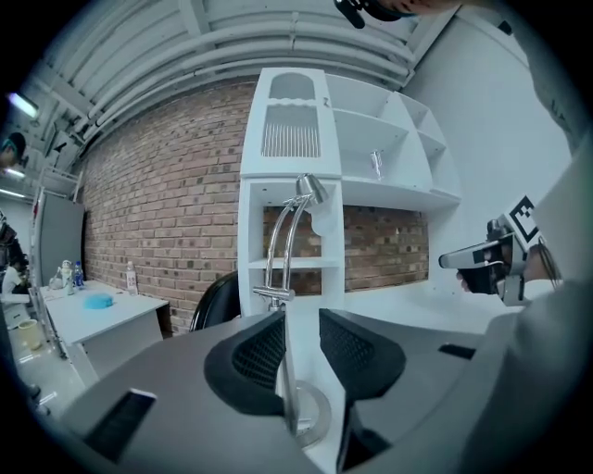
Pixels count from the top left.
depth of the spot at pixel [268, 188] - 41 centimetres
Distance (the spot at pixel [268, 188], the spot at pixel [382, 303]) - 74 centimetres
the spot at pixel [308, 205] or the spot at pixel [382, 303] nearer camera - the spot at pixel [308, 205]
the spot at pixel [220, 139] distance to camera - 68 centimetres
camera-to-spot at pixel [355, 280] distance - 69 centimetres
depth of the spot at pixel [308, 121] - 39 centimetres
the spot at pixel [309, 123] distance from viewpoint - 39 centimetres
